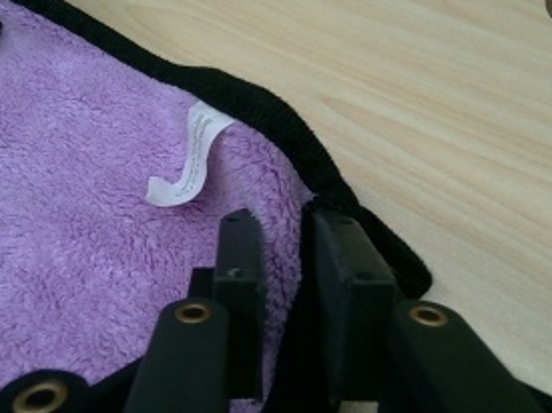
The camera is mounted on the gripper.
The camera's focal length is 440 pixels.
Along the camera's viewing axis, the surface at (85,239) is 0.094m out.
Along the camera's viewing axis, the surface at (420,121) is 0.142m out.
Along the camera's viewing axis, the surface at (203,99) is 0.127m out.
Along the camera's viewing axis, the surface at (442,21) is 0.167m out.
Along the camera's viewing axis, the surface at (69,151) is 0.117m out.
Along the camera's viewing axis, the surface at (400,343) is 0.065m out.
